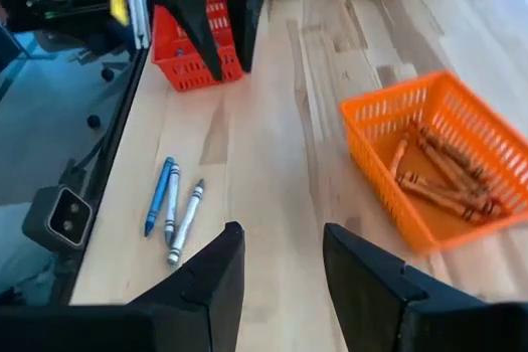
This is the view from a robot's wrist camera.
### how far is the orange basket at [433, 100] away from the gripper tips
Give it in mm. Roughly is fine.
Approx. 281mm

### gripper pushed 110mm where it points... still short of the blue crayon at [161, 189]? Return a boolean.
True

### Checking alignment with the blue crayon at [161, 189]: does the arm go left or right?
Left

